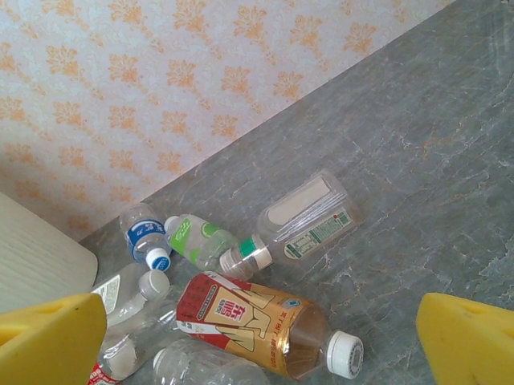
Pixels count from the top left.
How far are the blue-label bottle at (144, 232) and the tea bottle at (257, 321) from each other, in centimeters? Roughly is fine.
28 cm.

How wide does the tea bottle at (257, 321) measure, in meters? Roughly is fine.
0.06 m.

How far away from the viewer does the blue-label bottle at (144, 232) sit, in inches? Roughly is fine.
19 in.

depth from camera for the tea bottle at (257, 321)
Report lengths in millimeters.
263 mm.

